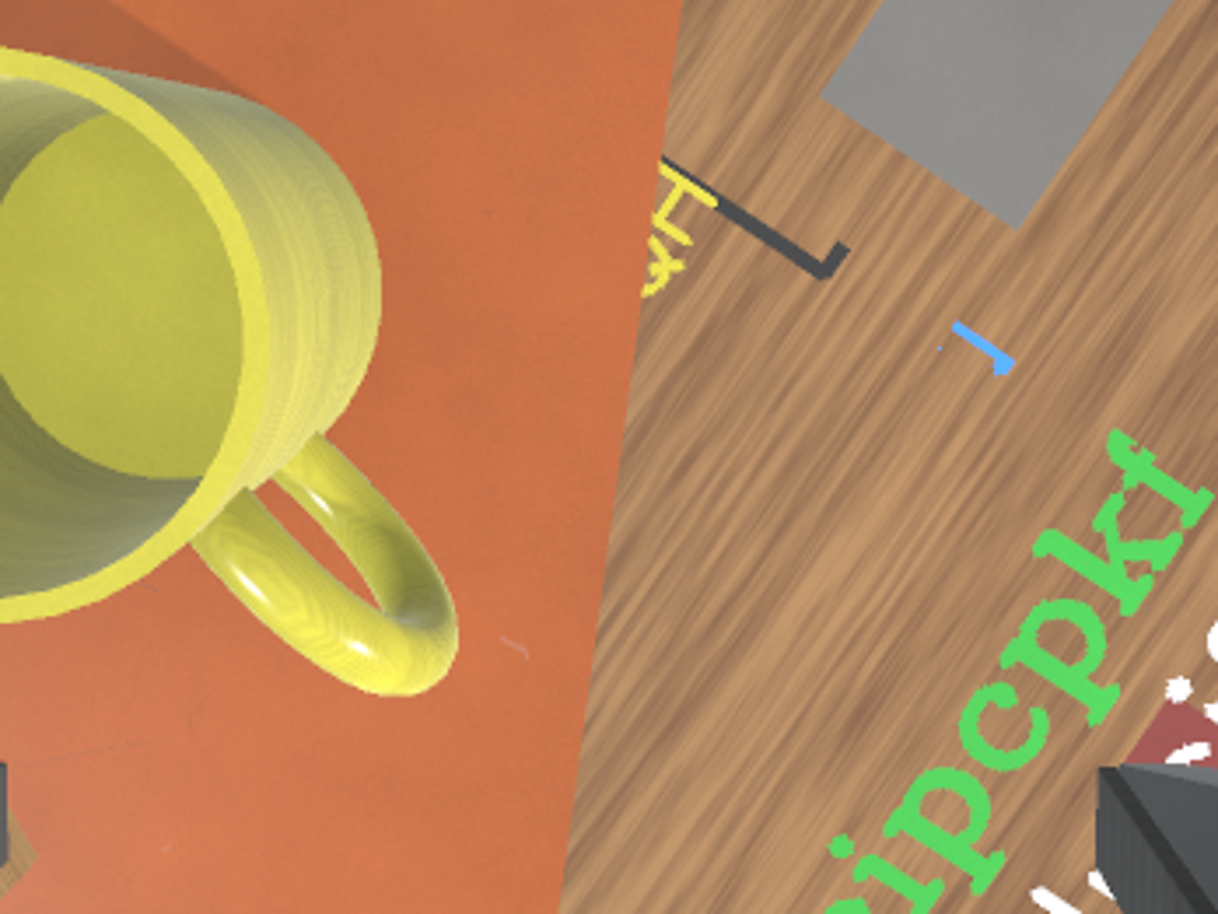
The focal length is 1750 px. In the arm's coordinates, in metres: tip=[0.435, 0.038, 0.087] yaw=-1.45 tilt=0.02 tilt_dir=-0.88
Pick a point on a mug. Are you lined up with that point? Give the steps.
Mug: pixel (54, 351)
Spot straight below the gripper: (604, 477)
Offset right in the image ≈ -0.088 m
Offset up in the image ≈ 0.020 m
Image right, in the arm's axes = (cos(yaw), sin(yaw)) = (cos(-1.45), sin(-1.45)) = (0.121, -0.993)
Image up, in the arm's axes = (-sin(yaw), cos(yaw)) = (0.993, 0.121)
Move = offset right × image right + offset up × image up = -0.088 × (0.121, -0.993) + 0.020 × (0.993, 0.121) = (0.009, 0.090) m
New position = tip + move = (0.435, 0.038) + (0.009, 0.090) = (0.444, 0.128) m
Length of the move = √(0.009² + 0.090²) = 0.090 m
Lined up (within 0.02 m)? 0.090 ≥ 0.02, so no
